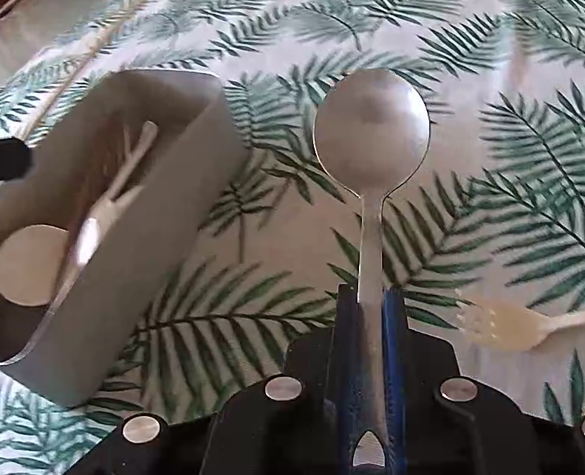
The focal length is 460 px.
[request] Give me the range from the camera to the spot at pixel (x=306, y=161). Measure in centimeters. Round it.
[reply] 28 centimeters
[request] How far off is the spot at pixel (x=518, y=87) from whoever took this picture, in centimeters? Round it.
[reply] 28 centimeters
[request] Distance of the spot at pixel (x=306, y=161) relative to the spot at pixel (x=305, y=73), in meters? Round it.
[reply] 0.10 meters
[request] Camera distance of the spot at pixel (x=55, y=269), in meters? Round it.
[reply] 0.25 meters
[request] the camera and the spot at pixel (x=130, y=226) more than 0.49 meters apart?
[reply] Nope
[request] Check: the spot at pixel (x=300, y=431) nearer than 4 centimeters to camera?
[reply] Nope
